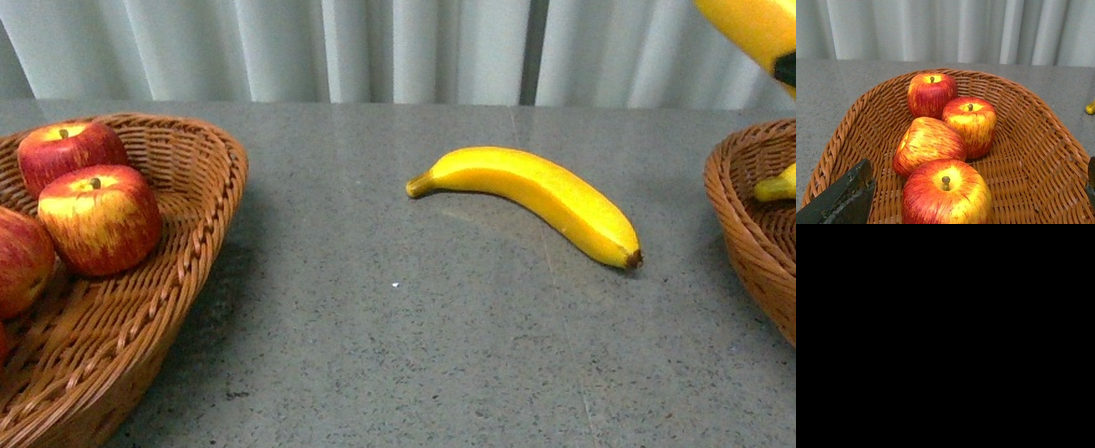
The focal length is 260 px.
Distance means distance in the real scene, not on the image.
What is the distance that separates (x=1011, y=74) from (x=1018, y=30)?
0.114 metres

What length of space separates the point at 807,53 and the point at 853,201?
68.4 cm

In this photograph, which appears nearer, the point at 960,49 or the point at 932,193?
the point at 932,193

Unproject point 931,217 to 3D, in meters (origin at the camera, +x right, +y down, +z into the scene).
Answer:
(-0.009, 0.071, 0.174)

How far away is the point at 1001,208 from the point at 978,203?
0.078 metres

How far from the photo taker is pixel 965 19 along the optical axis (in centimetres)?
58.8

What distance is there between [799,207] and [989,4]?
543mm

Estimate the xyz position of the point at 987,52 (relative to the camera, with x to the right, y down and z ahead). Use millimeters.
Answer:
(109, -153, 655)

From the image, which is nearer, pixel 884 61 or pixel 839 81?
pixel 839 81

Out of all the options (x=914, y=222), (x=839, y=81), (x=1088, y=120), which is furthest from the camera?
(x=839, y=81)

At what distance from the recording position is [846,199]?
7.9cm

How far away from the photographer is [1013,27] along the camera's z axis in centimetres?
58.7

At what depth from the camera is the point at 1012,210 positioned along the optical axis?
0.812 ft

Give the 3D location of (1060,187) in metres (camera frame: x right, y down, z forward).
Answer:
(0.107, 0.071, 0.238)

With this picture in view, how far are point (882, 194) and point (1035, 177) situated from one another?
162 mm

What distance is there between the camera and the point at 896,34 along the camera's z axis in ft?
2.058

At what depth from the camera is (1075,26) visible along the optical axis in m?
0.603

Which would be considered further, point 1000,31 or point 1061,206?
point 1000,31

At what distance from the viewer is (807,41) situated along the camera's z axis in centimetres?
64.8

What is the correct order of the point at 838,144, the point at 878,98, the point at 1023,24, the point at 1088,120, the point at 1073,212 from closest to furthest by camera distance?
the point at 1073,212
the point at 838,144
the point at 878,98
the point at 1088,120
the point at 1023,24

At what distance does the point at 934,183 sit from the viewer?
19.0cm

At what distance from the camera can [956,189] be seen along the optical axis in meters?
0.190

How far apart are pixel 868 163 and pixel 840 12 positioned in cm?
58.1
